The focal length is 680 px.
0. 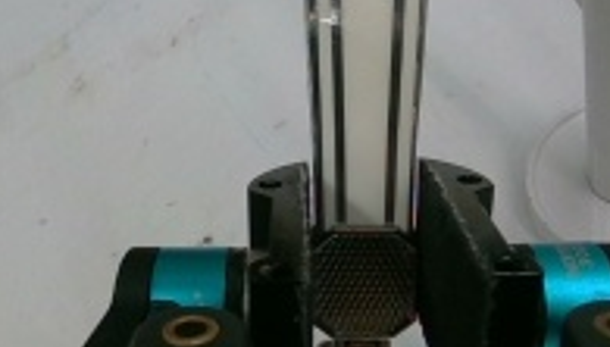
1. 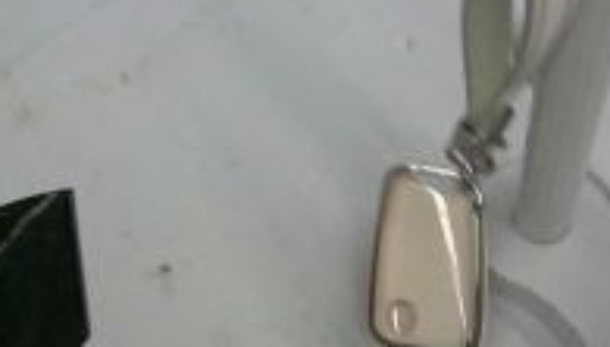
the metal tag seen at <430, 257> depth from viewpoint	250 mm.
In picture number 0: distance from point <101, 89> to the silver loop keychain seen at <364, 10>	285 mm.
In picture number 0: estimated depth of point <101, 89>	339 mm.
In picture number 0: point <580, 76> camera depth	249 mm.
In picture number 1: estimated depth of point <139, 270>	285 mm.
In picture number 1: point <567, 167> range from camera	211 mm.
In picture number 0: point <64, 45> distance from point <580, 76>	261 mm.
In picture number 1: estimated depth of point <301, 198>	291 mm.
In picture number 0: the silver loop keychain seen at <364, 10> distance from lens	76 mm.
